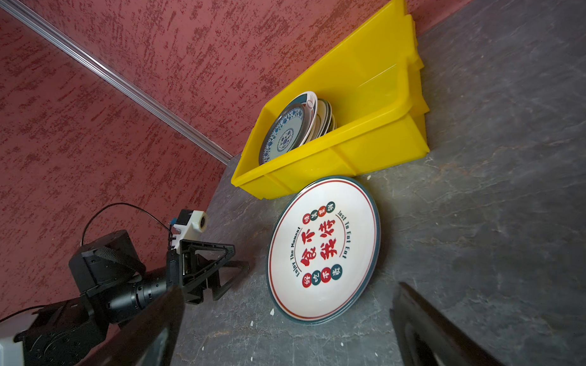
Estimate how far from the lens the plastic bin seen at (346,148) is. Use a full sentence.
=> The camera is separated from the plastic bin seen at (346,148) by 29.0cm.
From where the camera sits, does the spot at (490,122) lie nearer than the spot at (199,311)? Reply YES or NO.
=> YES
The spot at (397,344) and the spot at (141,330): which one is nearer to the camera? Use a full sentence.
=> Looking at the spot at (397,344) and the spot at (141,330), what sits nearer the lens is the spot at (141,330).
What's the depth to the spot at (180,34)? Use a full sentence.
=> The distance between the lens and the spot at (180,34) is 54.0cm.
What's the straight distance from the spot at (377,317) over to the plastic bin seen at (346,148)? Use a full sentence.
=> The 3D distance between the spot at (377,317) and the plastic bin seen at (346,148) comes to 18.5cm.
distance camera the spot at (363,355)
Use a full sentence.
=> Seen from the camera, the spot at (363,355) lies at a depth of 22.1cm.
